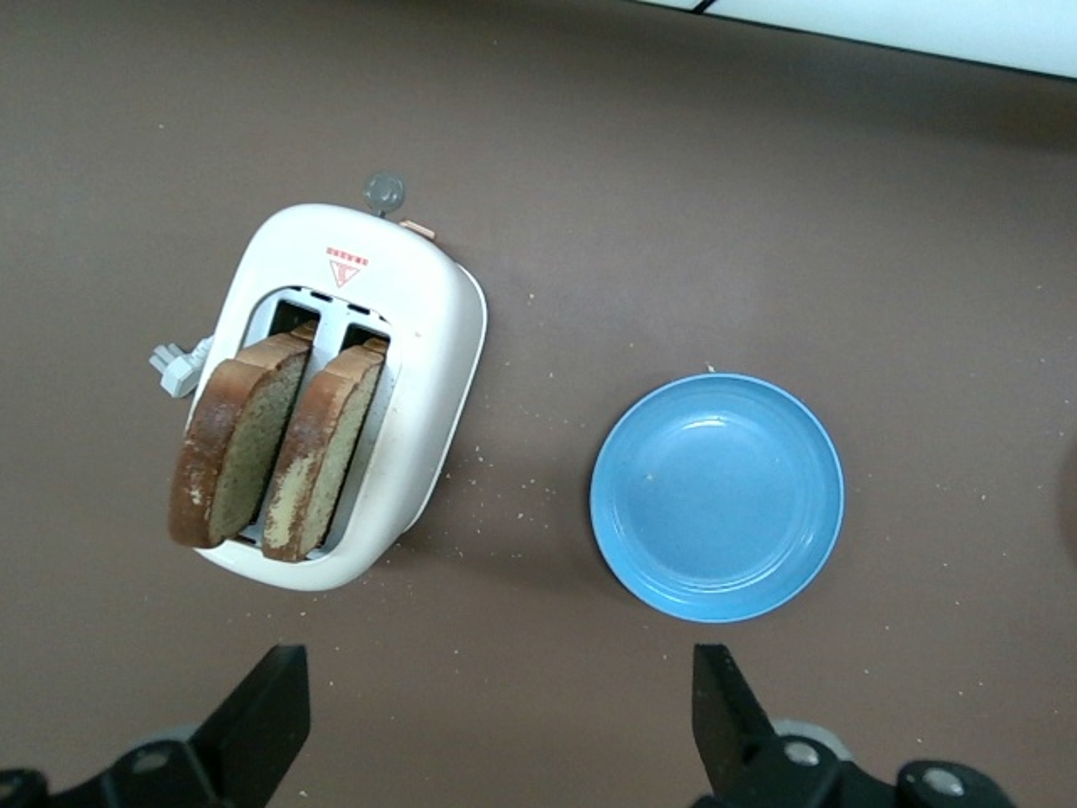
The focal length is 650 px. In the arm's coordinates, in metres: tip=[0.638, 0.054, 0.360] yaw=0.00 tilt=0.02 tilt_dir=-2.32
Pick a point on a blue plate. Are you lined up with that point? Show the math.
Blue plate: pixel (716, 483)
Going straight down, the gripper lands at: (537, 443)
Offset right in the picture: about 0.143 m
Offset up in the picture: about -0.034 m
Picture right, in the arm's axes = (cos(yaw), sin(yaw)) = (cos(0.00), sin(0.00)) = (1.000, 0.000)
Picture up, in the arm's axes = (-sin(yaw), cos(yaw)) = (0.000, 1.000)
Move = offset right * picture right + offset up * picture up = 0.143 * (1.000, 0.000) + (-0.034) * (0.000, 1.000) = (0.143, -0.034) m
Goal = tip + move = (0.638, 0.054) + (0.143, -0.034) = (0.781, 0.020) m
Length of the move = sqrt(0.143^2 + (-0.034)^2) = 0.147 m
Lined up (within 0.02 m)? 0.147 >= 0.02, so no
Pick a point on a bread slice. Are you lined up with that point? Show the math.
Bread slice: pixel (330, 413)
Going straight down, the gripper lands at: (537, 443)
Offset right in the picture: about -0.087 m
Offset up in the picture: about 0.050 m
Picture right, in the arm's axes = (cos(yaw), sin(yaw)) = (cos(0.00), sin(0.00)) = (1.000, 0.000)
Picture up, in the arm's axes = (-sin(yaw), cos(yaw)) = (0.000, 1.000)
Move = offset right * picture right + offset up * picture up = -0.087 * (1.000, 0.000) + 0.050 * (0.000, 1.000) = (-0.087, 0.050) m
Goal = tip + move = (0.638, 0.054) + (-0.087, 0.050) = (0.551, 0.104) m
Length of the move = sqrt((-0.087)^2 + 0.050^2) = 0.100 m
Lined up (within 0.02 m)? 0.100 >= 0.02, so no
